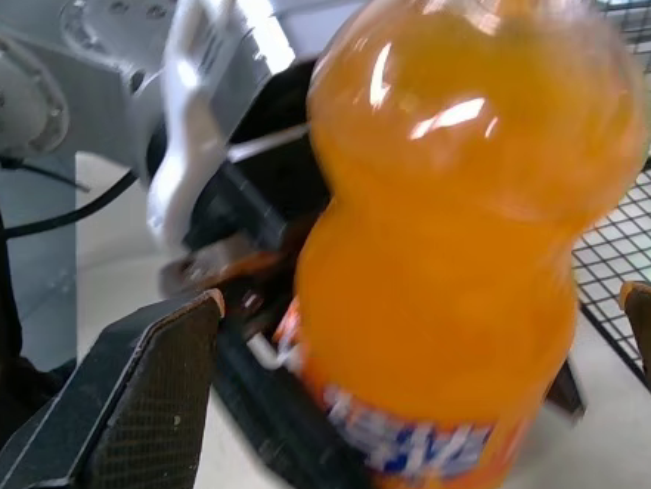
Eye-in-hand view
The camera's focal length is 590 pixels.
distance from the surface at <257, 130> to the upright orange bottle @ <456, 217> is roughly 5.8 cm
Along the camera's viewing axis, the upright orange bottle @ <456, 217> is 8.7 cm out.
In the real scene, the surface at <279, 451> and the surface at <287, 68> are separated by 8.0 cm, point to point.
